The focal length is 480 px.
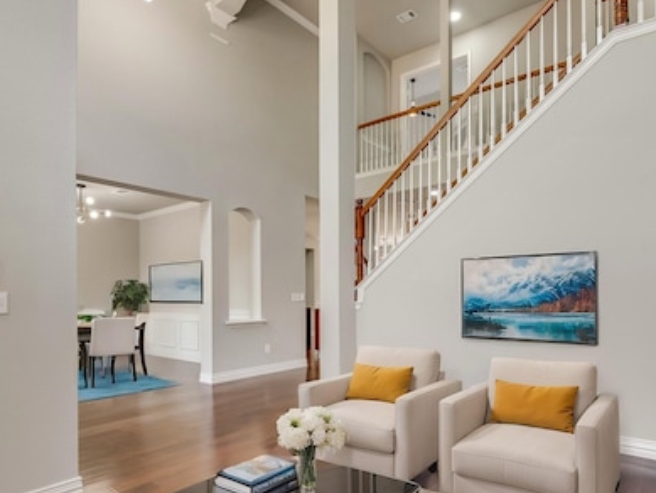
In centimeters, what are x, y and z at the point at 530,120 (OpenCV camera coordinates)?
(169, -103, 394)

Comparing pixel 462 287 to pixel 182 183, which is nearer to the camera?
pixel 462 287

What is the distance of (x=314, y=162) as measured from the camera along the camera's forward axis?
8.01 m

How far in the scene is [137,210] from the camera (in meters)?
9.85

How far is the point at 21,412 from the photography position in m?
2.72

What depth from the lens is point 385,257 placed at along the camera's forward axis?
4788mm

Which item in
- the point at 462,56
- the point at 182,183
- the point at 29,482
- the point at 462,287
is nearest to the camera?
the point at 29,482

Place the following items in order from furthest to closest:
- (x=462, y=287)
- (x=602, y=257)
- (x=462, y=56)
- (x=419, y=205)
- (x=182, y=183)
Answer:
(x=462, y=56) → (x=182, y=183) → (x=419, y=205) → (x=462, y=287) → (x=602, y=257)

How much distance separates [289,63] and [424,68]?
2.51 metres

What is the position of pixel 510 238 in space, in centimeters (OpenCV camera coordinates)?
(156, -5, 397)

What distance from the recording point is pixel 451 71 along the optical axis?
704cm

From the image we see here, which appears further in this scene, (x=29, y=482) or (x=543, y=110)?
(x=543, y=110)

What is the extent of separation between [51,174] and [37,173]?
70 mm

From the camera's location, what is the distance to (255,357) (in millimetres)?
6815

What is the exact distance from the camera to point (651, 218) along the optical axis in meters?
3.32

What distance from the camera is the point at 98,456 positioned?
3.58 meters

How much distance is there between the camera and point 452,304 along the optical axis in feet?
14.0

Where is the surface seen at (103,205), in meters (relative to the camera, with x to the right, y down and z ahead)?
(-4.20, -0.73, 9.44)

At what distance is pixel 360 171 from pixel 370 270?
3.04 metres

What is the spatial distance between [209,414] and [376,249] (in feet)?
7.86

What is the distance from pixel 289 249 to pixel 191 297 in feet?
6.51

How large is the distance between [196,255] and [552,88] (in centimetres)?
665
